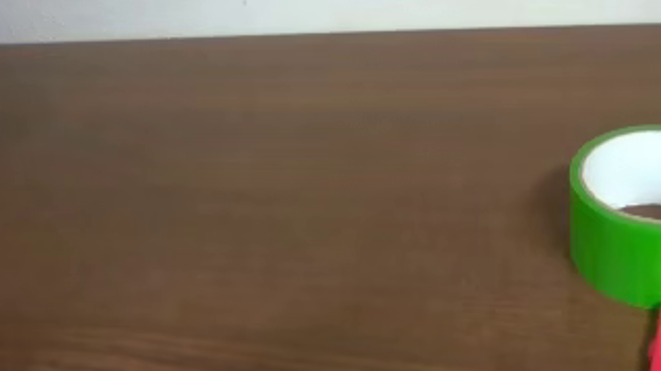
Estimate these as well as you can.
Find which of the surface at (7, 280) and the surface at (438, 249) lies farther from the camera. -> The surface at (7, 280).
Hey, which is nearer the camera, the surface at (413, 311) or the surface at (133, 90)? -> The surface at (413, 311).
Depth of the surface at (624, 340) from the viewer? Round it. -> Around 12 in.
